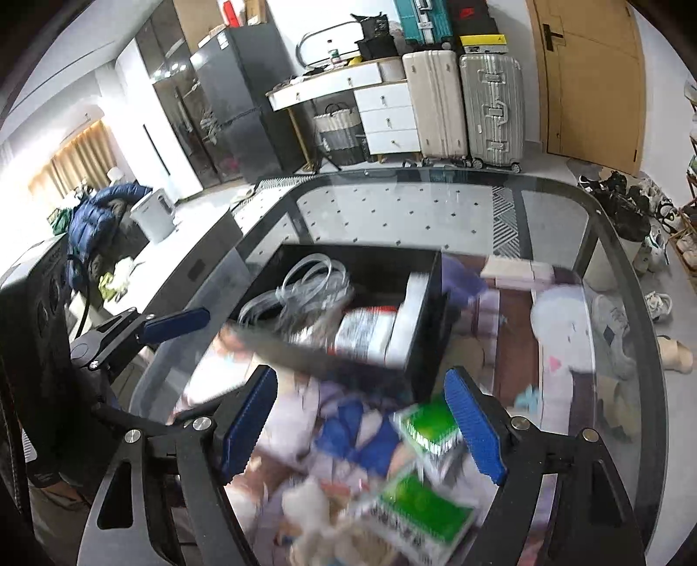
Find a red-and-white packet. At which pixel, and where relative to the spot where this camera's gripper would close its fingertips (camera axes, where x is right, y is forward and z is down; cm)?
(366, 331), offset (0.4, 11.2, -0.9)

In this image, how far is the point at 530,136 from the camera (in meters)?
1.370

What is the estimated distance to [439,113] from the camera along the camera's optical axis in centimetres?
119.1

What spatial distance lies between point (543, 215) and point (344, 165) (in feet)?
5.737

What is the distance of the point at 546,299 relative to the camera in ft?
0.791

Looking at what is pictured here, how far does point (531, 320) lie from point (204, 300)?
18.62 inches

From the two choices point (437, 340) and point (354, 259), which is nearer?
point (437, 340)

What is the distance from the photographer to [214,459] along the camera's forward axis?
58 millimetres

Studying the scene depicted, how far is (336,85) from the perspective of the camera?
123.5 cm

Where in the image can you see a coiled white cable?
[305, 292]

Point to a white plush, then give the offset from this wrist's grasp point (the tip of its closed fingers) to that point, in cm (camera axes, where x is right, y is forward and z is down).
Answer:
(312, 511), offset (-3.7, 2.0, 11.8)

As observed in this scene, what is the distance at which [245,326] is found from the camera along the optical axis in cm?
21.5

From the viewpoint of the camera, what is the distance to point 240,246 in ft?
1.586

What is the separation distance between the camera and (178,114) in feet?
5.475

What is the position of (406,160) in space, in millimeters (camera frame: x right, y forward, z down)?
(293, 1548, -915)

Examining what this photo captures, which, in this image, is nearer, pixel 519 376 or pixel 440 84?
pixel 519 376

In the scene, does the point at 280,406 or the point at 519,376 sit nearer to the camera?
the point at 519,376

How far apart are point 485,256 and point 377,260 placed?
0.480ft

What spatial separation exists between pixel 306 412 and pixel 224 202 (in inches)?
93.13

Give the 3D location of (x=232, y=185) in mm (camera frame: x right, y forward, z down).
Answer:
(-1288, 2269, -1158)

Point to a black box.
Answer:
(427, 279)
